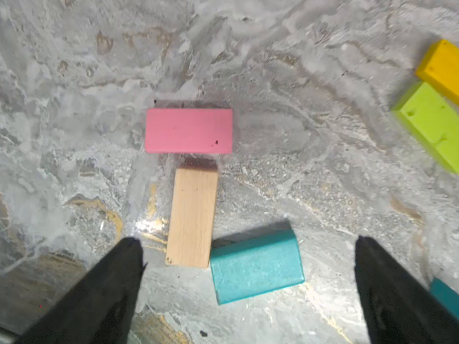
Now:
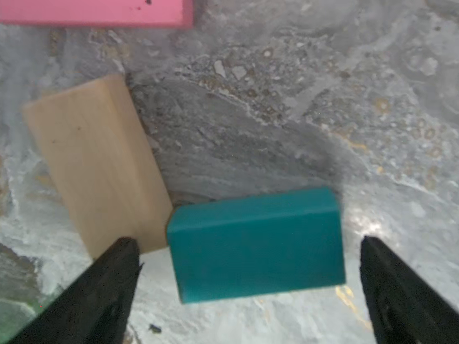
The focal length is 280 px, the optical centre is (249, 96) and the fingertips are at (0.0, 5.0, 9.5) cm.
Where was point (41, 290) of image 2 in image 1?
[134, 310]
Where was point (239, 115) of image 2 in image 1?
[254, 194]
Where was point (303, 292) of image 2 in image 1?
[291, 300]
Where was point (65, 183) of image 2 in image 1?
[177, 222]
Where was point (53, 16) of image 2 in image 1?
[171, 148]
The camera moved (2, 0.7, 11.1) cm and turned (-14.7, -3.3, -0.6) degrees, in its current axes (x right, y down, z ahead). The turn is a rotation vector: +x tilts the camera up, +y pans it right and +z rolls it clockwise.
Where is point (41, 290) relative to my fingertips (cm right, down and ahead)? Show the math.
Match in image 1: (134, 310)
Lens distortion: small
With the camera's turn undone = (134, 310) rotated by (14.7, 3.3, 0.6) degrees = (165, 209)
Disparity in x = 165 − 41 = 124 px
Pixels from centre = 165 − 249 = -84 px
Depth = (focal length × move right − pixels from centre × move ahead) ÷ disparity = (280 × 2 − (-84) × 11.1) ÷ 124 = (560 − (-932.4)) ÷ 124 = 1492.4 ÷ 124 = 12.0 cm
Right of the camera ≈ -8.9 cm
Down from the camera ≈ 7.9 cm
From the fingertips = (right, down, depth) − fingertips = (-8.9, 7.9, 12.0) − (0.0, 5.0, 9.5) = (-8.9, 2.9, 2.5) cm
Is that point where the fingertips would close? no
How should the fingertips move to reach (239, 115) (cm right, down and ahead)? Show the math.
Match in image 1: (254, 194)
Lens distortion: small
With the camera's turn undone = (254, 194) rotated by (14.7, 3.3, 0.6) degrees = (269, 119)
Disparity in x = 269 − 239 = 30 px
Pixels from centre = 269 − 249 = 20 px
Depth = (focal length × move right − pixels from centre × move ahead) ÷ disparity = (280 × 2 − 20 × 11.1) ÷ 30 = (560 − 222) ÷ 30 = 338 ÷ 30 = 11.3 cm
Right of the camera = (x − centre x) × depth ÷ focal length = (239 − 249) × 11.3 ÷ 280 = -0.4 cm
Down from the camera = (y − centre y) × depth ÷ focal length = (115 − 96) × 11.3 ÷ 280 = 0.8 cm
From the fingertips = (right, down, depth) − fingertips = (-0.4, 0.8, 11.3) − (0.0, 5.0, 9.5) = (-0.4, -4.2, 1.8) cm
Is that point where the fingertips would close? no
